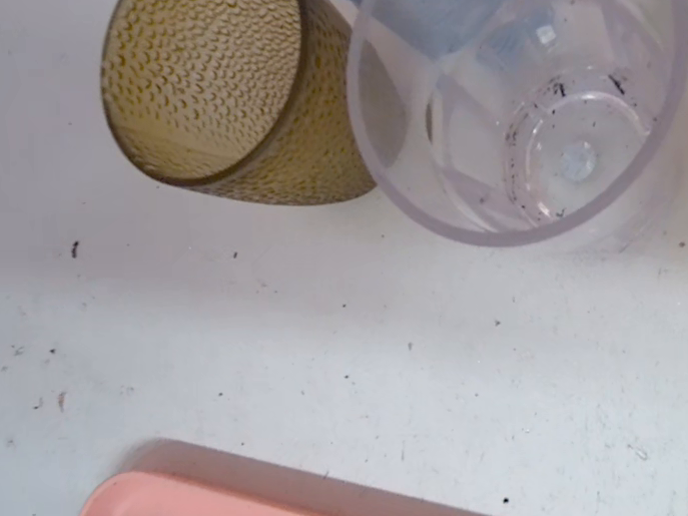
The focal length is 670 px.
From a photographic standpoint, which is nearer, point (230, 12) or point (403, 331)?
point (230, 12)

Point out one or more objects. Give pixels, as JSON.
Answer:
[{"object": "clear glass", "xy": [516, 54]}]

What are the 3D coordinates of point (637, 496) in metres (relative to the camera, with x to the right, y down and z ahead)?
(0.097, 0.075, 0.205)

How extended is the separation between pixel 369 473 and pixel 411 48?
14.9cm

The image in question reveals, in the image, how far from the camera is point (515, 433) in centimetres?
23.1

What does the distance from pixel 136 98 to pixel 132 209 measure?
10.8 cm

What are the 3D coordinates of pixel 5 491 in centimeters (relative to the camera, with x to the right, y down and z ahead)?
(-14.7, 10.2, 36.1)

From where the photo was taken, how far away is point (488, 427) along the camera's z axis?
237 millimetres

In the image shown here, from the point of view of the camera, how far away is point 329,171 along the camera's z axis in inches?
9.16

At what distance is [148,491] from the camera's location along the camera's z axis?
311mm

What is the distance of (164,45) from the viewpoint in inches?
9.74

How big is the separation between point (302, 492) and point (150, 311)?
0.105 metres

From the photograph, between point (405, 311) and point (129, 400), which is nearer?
point (405, 311)

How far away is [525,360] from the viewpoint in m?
0.232

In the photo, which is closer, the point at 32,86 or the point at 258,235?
the point at 258,235

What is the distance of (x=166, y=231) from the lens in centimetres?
32.8

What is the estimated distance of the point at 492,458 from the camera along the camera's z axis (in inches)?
9.22

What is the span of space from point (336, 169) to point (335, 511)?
0.122 metres
